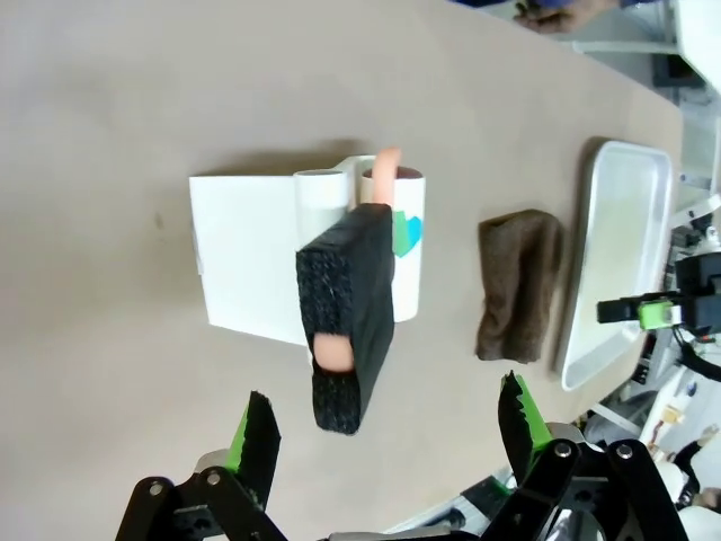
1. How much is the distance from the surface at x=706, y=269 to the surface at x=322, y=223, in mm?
Approximately 376 mm
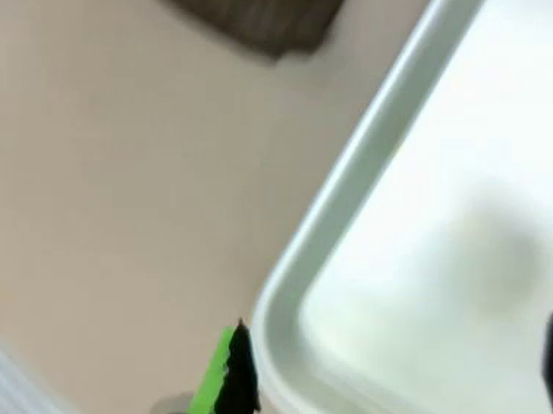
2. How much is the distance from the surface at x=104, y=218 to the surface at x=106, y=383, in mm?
Approximately 107 mm
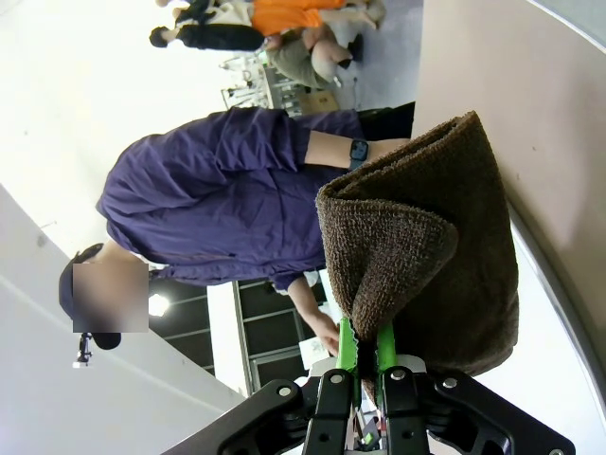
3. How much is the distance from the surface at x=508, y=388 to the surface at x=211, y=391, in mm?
Approximately 4609 mm
